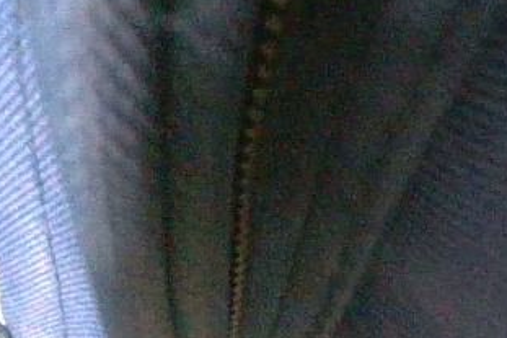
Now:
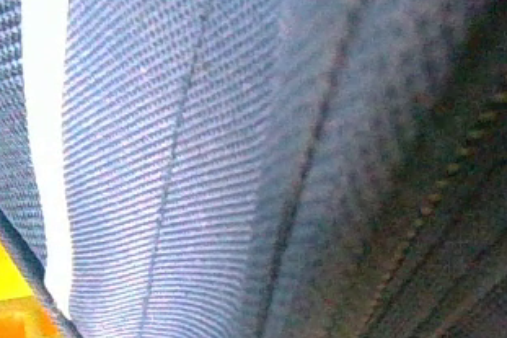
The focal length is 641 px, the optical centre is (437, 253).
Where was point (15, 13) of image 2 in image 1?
out of view
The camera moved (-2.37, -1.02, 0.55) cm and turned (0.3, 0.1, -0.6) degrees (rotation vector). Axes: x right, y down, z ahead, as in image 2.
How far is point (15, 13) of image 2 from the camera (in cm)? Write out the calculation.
In image 1: out of view, so can't triangulate
Depth ≈ 7.3 cm
